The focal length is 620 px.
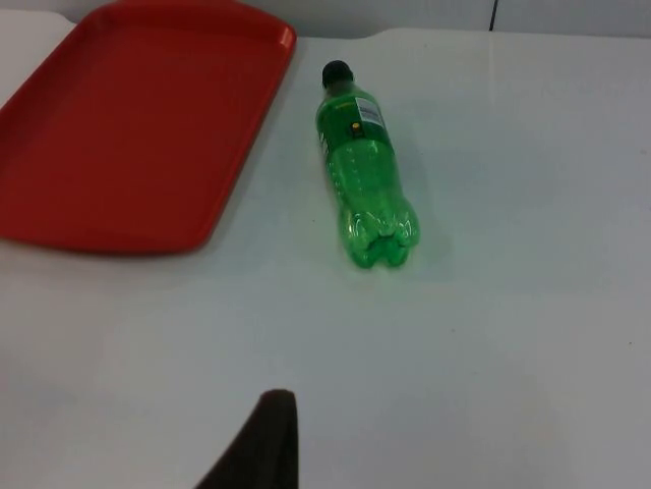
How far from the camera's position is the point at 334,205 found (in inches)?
21.33

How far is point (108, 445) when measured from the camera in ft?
1.337

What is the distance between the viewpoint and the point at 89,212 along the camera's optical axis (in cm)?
54.0

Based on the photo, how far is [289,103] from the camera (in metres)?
0.636

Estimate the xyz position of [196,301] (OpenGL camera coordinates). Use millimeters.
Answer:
(-99, -30, -480)

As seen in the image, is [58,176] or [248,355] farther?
[58,176]

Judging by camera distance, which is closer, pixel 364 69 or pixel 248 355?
pixel 248 355

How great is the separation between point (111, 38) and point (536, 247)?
52.6cm

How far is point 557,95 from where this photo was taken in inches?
24.82

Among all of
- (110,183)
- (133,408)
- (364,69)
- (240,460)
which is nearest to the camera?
(240,460)

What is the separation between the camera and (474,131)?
1.964 feet

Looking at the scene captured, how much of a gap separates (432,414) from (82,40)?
0.566 meters

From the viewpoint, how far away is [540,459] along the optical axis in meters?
0.393

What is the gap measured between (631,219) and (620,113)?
0.144m

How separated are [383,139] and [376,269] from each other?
0.365 feet

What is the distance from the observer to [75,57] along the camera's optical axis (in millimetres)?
684

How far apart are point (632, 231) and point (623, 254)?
0.090ft

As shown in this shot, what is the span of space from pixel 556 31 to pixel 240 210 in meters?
0.421

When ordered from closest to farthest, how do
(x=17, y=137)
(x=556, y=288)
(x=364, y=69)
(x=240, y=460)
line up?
(x=240, y=460) < (x=556, y=288) < (x=17, y=137) < (x=364, y=69)

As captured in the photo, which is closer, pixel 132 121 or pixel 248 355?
pixel 248 355

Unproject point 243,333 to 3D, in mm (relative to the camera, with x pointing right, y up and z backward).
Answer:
(-60, -53, -460)

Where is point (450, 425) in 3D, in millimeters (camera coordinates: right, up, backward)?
(83, -107, -409)

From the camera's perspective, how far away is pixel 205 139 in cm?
59.8
